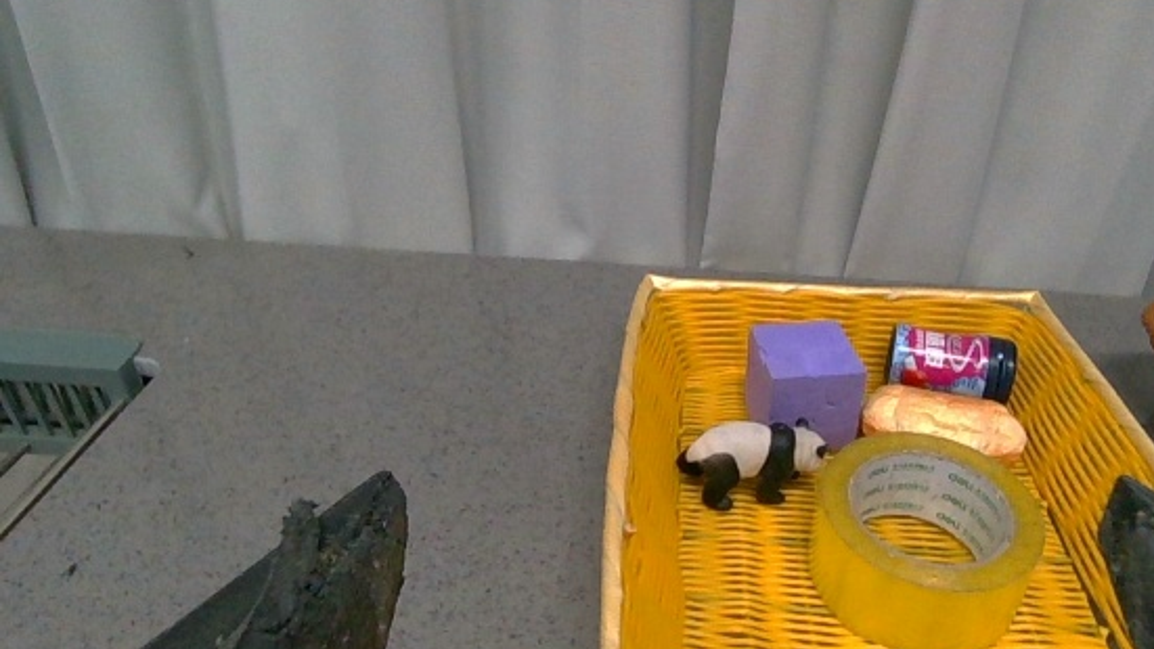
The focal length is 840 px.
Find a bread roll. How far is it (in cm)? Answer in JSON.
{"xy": [979, 426], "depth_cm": 48.0}
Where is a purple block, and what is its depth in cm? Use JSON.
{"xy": [803, 373], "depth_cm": 48.7}
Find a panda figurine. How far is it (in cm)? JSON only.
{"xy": [738, 451], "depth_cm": 46.4}
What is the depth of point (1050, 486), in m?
0.500
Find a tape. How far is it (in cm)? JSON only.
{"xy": [924, 608], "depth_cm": 38.3}
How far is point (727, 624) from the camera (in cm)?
41.2
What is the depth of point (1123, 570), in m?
0.095
